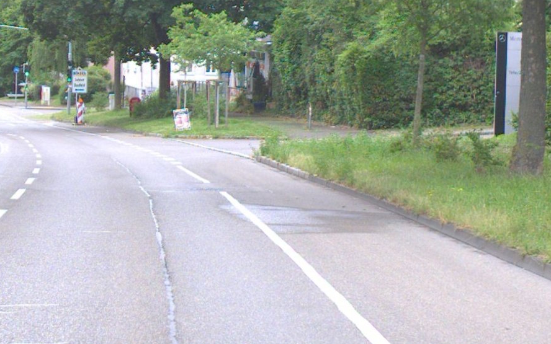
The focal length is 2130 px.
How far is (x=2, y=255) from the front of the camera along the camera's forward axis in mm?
20448

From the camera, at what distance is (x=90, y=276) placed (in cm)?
1835

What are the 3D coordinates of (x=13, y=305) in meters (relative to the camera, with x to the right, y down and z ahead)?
(-1.95, 0.99, 15.79)

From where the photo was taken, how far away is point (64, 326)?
14397 mm

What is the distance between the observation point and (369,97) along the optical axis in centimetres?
7883

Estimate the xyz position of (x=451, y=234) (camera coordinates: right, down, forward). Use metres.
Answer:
(2.05, 0.72, 24.99)

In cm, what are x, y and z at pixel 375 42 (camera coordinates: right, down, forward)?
(362, -467, 7740)

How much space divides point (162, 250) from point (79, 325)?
7.07 m

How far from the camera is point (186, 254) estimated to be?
20838 mm

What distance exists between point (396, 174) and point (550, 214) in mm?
11992

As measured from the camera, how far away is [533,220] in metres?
23.0

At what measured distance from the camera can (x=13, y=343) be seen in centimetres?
1339

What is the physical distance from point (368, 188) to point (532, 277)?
15829 mm

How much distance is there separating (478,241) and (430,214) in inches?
155

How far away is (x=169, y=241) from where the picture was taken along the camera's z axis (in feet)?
74.9

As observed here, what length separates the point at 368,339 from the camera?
14.0 metres
